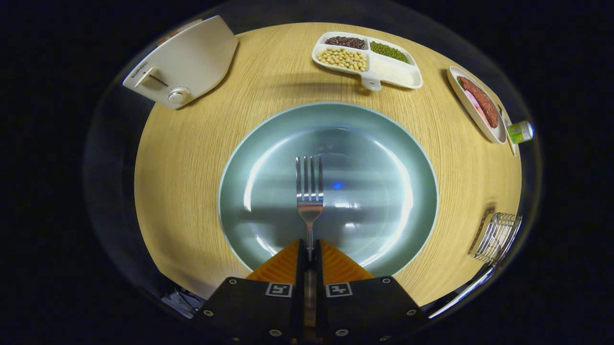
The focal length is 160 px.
Input: What distance is the white divided dish located at <391, 72> from the camera at? I need it in cm. No need to be exact.
Output: 15cm.
Input: Identify whichever of the pale blue-green plate located at <383, 143> and the point at <198, 261> lies farther from the camera.
Output: The point at <198, 261>.
Input: Distance of the silver fork located at <309, 191> from the lens? I need it in cm. No need to be exact.
Output: 15cm.
Input: Please tell me the depth of the point at <190, 175> as seen from the camera. I need it in cm. No need to be exact.
Output: 17cm.
Input: What is the distance between the pale blue-green plate located at <383, 143> and the point at <302, 225>, measured point to point? I need it in cm. No need to be exact.
Output: 12cm.
Input: Find the depth of the point at <211, 146>. I need it in cm. No need to be exact.
Output: 17cm.
